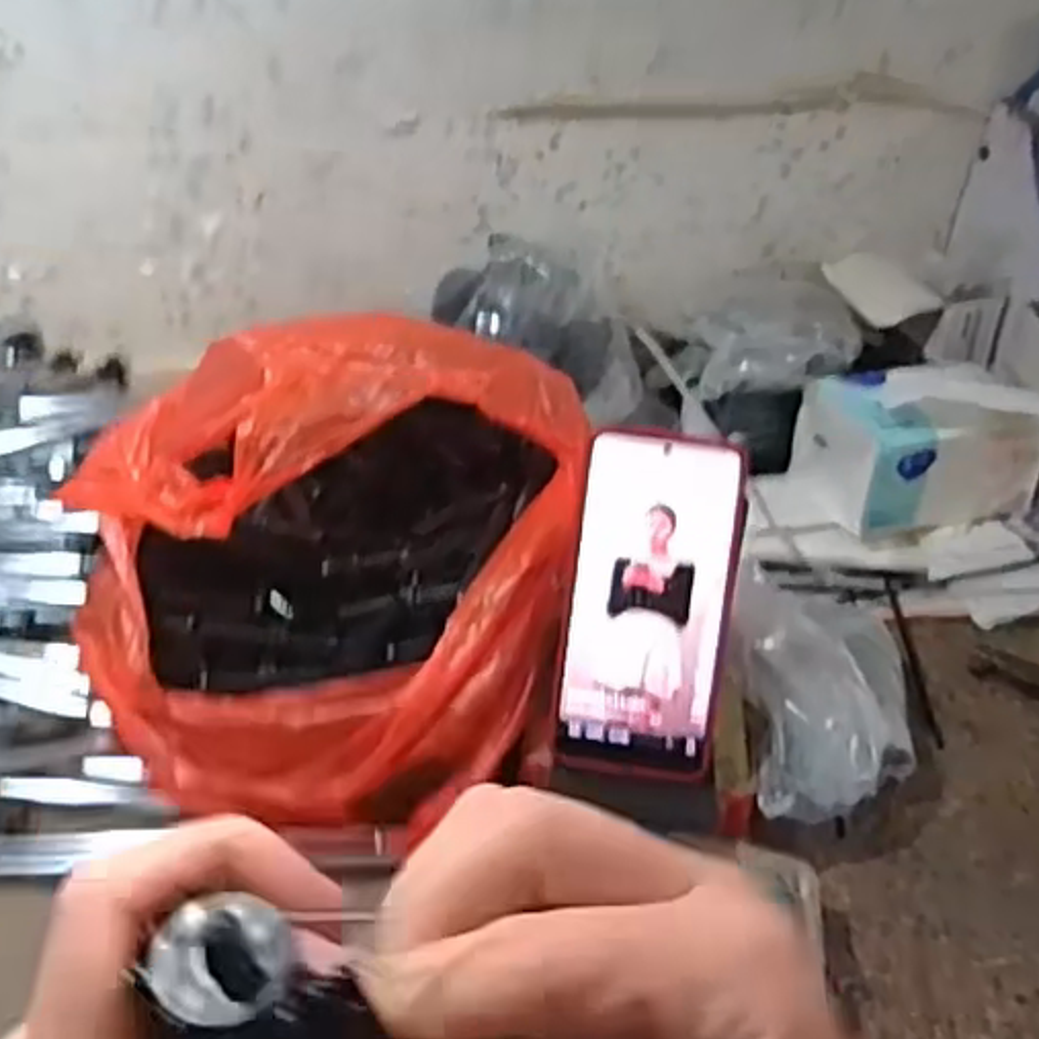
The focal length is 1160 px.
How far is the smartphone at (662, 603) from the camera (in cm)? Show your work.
Edge pixels: (672, 434), (628, 769)
Actual size across the view ≈ 16.3 cm
Size in the image = sqrt((672 - 628)^2 + (769 - 434)^2) = 338 px
Depth = focal length * actual size / size in the image = 1160 * 16.3 / 338 = 55.9 cm
